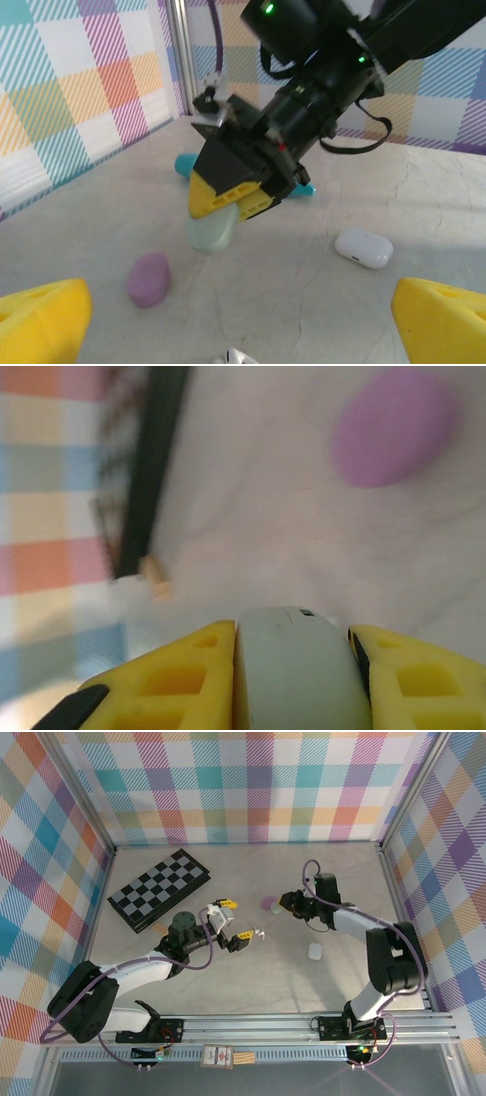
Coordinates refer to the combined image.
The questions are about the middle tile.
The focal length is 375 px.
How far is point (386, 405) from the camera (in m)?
0.153
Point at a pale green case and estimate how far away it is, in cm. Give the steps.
Position in the image: (295, 673)
Edges: (235, 668), (358, 668)
Span in the image = 358 − 235 = 123 px
Actual span ≈ 2.4 cm
Depth = focal length × actual span ÷ span in the image = 375 × 2.4 ÷ 123 = 7.3 cm
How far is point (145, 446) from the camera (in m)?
0.406
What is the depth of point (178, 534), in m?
0.425
